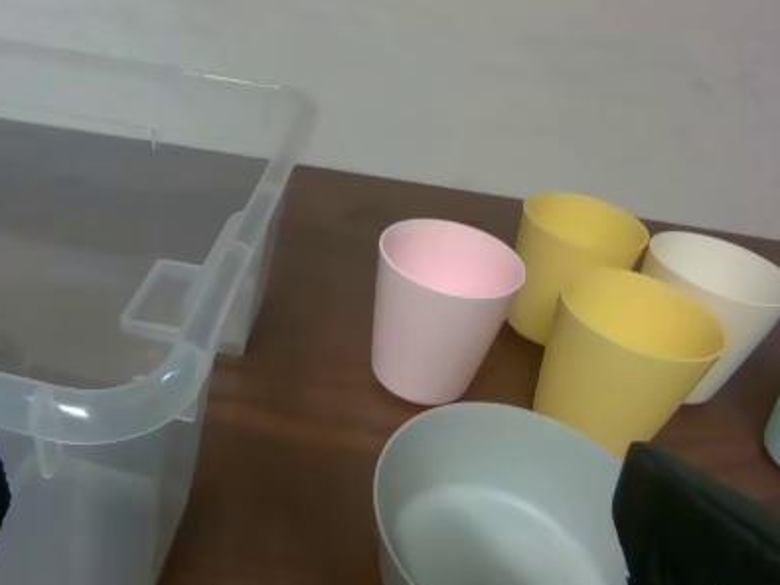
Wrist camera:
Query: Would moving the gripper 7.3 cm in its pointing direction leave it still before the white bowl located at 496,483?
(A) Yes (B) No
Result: A
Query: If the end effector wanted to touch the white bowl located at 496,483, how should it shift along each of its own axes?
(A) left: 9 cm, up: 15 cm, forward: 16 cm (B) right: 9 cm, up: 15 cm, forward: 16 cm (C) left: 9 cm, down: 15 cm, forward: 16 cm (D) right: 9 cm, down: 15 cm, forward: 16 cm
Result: D
